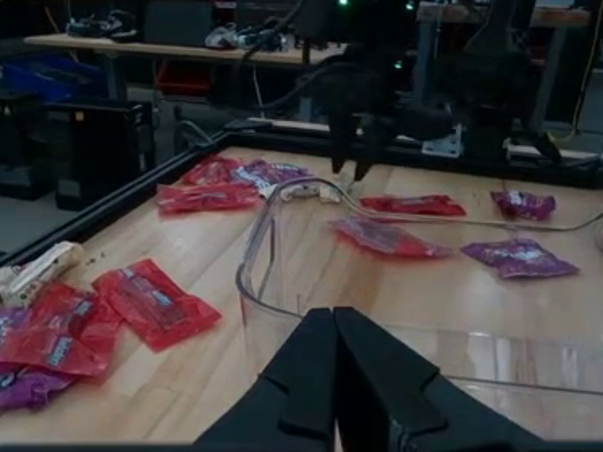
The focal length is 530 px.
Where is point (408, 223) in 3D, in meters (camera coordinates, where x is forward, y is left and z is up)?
(0.552, -0.110, 0.002)

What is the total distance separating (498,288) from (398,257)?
0.089 meters

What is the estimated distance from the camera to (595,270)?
0.477 m

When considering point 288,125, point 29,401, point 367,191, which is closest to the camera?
point 29,401

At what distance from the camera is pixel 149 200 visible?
57.7 centimetres

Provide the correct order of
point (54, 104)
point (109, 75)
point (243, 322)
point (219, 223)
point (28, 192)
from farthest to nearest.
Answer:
point (109, 75) → point (28, 192) → point (54, 104) → point (219, 223) → point (243, 322)

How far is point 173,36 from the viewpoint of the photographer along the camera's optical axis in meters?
2.681

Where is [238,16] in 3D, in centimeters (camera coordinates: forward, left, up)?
(310.5, 37.5, 123.1)

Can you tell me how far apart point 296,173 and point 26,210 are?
2.313m

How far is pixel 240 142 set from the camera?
78.6 centimetres

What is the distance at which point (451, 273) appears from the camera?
461 mm

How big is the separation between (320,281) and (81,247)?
0.207 metres

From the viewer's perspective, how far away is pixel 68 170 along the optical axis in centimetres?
255.7

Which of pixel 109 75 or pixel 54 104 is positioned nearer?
pixel 54 104

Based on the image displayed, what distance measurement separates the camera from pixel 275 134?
31.54 inches

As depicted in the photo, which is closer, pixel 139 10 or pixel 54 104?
pixel 54 104

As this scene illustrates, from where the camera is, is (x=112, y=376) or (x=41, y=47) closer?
(x=112, y=376)

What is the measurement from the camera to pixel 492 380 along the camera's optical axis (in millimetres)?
336

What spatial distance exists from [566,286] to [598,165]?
1.018ft

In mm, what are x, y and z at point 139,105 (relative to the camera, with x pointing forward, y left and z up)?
(2452, 764, 566)

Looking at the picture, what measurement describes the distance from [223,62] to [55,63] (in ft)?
4.204

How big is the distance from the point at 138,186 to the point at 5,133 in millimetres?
2432

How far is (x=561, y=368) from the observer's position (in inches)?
13.78
